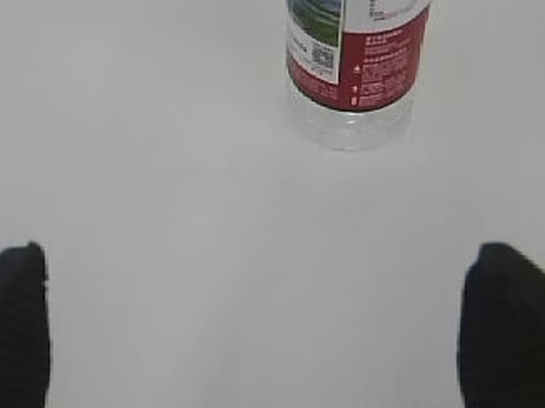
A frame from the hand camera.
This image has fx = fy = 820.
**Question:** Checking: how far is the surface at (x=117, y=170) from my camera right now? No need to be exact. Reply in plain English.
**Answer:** Around 40 centimetres.

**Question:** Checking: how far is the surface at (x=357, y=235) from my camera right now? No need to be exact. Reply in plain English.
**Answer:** Around 38 centimetres.

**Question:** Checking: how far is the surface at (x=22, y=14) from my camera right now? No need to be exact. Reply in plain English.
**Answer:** Around 46 centimetres.

